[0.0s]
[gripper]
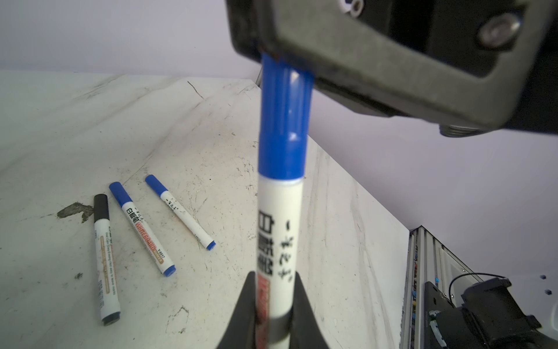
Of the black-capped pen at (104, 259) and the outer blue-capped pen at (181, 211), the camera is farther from the outer blue-capped pen.
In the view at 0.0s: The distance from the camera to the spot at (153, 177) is 29 centimetres.
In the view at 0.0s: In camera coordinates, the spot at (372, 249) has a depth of 44 centimetres.
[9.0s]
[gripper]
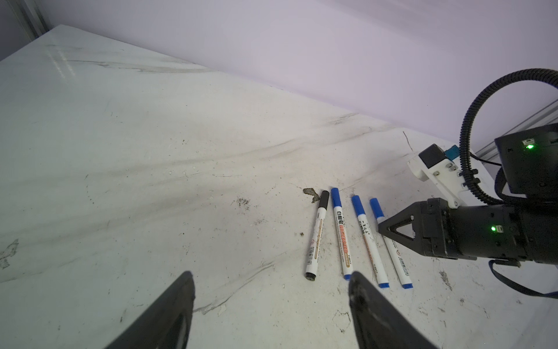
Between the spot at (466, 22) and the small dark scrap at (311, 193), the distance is 44 centimetres.
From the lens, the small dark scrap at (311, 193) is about 34 centimetres away.
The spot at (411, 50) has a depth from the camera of 42 centimetres.
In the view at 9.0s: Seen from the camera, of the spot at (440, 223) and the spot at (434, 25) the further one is the spot at (434, 25).
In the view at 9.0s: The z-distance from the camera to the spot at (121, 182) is 26 centimetres.
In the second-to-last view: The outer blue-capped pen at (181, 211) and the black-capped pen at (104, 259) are 9 centimetres apart.
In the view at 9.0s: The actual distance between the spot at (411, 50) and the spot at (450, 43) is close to 7 centimetres.
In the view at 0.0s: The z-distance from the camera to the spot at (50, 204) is 22 centimetres.
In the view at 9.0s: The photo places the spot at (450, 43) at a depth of 41 centimetres.
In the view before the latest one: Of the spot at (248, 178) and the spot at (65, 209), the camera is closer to the spot at (65, 209).
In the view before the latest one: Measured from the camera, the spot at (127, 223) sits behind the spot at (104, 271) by 5 centimetres.
